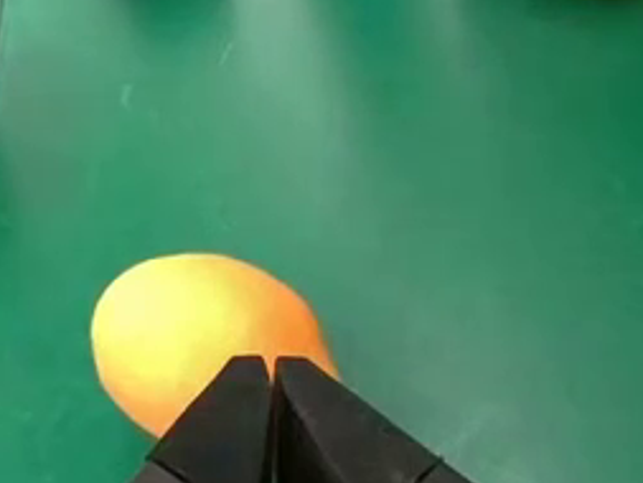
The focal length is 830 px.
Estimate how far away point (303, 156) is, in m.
0.33
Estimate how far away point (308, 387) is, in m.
0.09
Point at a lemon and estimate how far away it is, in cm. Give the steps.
Position in the image: (196, 334)
Edges: (95, 367), (302, 298)
Size in pixels = sqrt((302 - 95)^2 + (367 - 298)^2) = 218 px
True size: about 6.4 cm
Depth = focal length * true size / size in pixels = 830 * 6.4 / 218 = 24.4 cm
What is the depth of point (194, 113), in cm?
36.5
